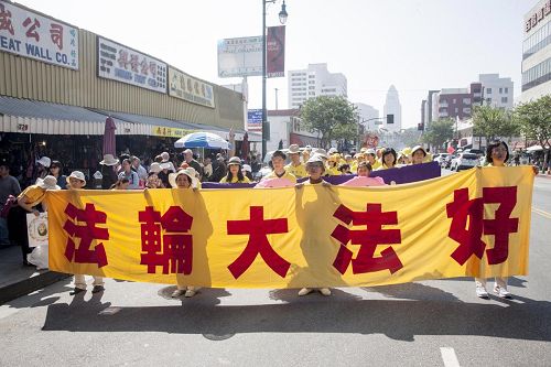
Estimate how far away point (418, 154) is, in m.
8.117
